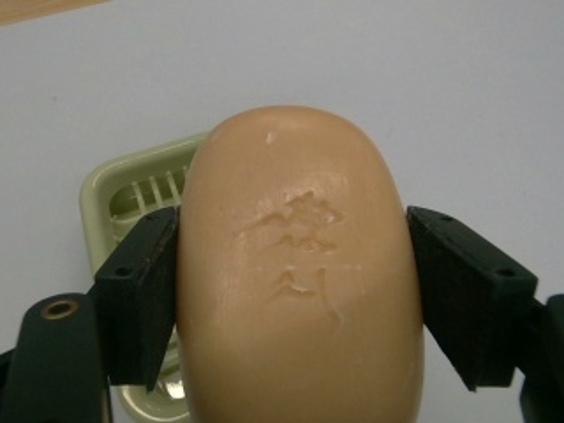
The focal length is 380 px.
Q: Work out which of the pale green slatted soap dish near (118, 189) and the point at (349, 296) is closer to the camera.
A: The point at (349, 296) is the nearer one.
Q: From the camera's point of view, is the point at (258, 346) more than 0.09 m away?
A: No.
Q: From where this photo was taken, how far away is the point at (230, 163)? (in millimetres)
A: 86 mm.
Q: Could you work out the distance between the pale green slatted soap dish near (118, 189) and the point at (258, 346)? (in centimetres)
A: That's roughly 13.7 cm.
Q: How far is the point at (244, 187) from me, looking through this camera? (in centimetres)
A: Maybe 8.3 cm.
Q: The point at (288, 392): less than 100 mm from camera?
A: Yes.
